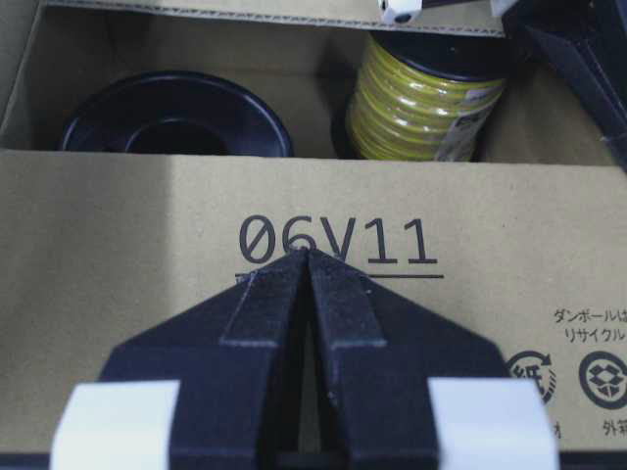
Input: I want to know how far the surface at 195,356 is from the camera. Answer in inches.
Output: That's 3.7 in.
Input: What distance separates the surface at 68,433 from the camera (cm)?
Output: 7.7 cm or so.
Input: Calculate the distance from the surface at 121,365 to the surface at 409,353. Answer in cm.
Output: roughly 4.1 cm
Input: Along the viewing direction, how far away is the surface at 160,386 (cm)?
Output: The camera is 8.4 cm from the surface at 160,386.
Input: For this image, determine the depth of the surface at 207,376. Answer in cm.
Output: Roughly 8.6 cm.
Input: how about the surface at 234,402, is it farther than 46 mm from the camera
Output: yes
